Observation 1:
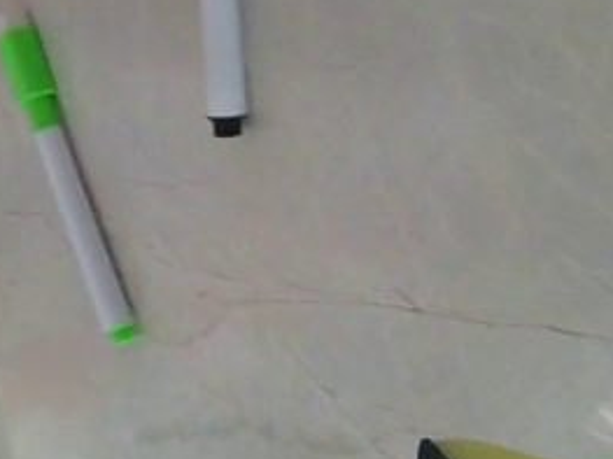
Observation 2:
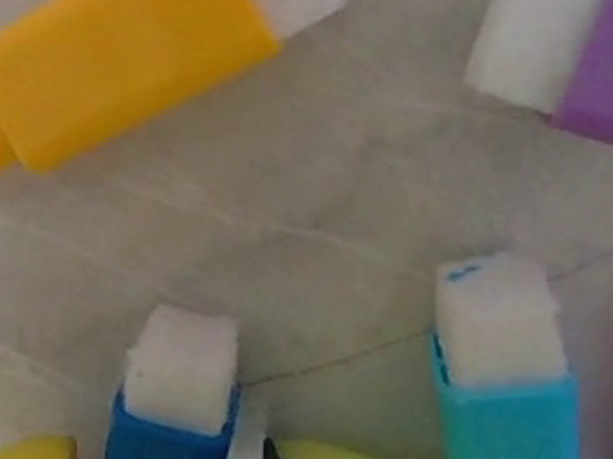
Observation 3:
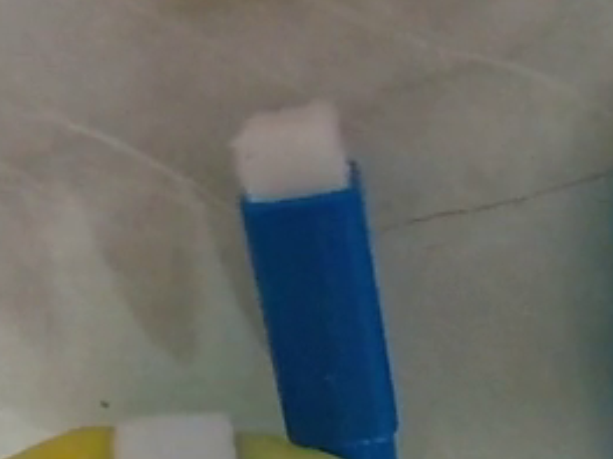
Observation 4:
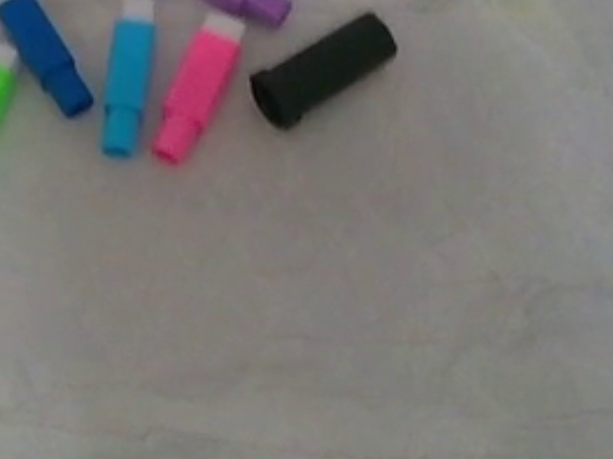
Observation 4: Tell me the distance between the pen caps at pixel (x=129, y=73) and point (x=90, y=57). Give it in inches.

0.8

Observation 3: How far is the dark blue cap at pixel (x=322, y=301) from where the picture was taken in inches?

3.4

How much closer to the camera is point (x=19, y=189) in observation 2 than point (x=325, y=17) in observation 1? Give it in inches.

4.4

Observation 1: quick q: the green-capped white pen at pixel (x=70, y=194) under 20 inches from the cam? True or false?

true

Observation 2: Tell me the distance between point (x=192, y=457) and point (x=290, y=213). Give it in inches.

0.9

